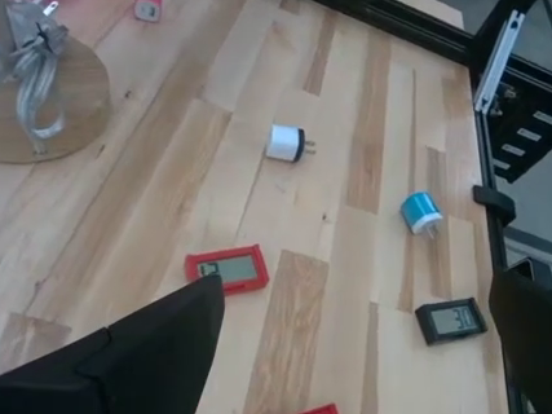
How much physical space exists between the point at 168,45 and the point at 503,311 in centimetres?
50.1

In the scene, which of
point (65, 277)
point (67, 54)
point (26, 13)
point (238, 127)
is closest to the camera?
point (65, 277)

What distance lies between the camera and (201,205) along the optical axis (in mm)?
396

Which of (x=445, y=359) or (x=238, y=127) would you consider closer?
(x=445, y=359)

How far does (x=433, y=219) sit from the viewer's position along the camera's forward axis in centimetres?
42.1

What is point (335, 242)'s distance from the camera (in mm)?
409

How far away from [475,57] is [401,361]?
0.54 m

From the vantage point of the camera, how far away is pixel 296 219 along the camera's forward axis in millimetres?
414

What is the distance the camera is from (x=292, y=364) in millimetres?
332

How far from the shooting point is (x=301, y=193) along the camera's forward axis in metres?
0.43

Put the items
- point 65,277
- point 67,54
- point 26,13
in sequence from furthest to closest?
1. point 67,54
2. point 26,13
3. point 65,277

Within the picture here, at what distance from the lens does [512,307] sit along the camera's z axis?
0.09 m

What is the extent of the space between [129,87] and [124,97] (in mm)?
17

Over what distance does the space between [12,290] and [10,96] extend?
0.526ft

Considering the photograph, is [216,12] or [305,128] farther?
[216,12]

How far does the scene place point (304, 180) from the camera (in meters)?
0.44

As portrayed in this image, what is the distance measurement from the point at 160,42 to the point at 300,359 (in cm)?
39.2

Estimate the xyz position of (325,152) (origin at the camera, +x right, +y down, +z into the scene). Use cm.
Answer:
(5.7, -6.2, 47.7)

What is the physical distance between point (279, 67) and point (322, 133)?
11.6 centimetres

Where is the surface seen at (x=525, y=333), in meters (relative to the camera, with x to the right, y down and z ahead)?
(0.054, 0.028, 0.085)

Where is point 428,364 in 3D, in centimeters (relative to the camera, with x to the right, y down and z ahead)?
(13.7, 14.1, 35.8)

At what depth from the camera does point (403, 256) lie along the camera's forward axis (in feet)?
1.38

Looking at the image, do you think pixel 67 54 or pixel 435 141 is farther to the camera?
pixel 435 141
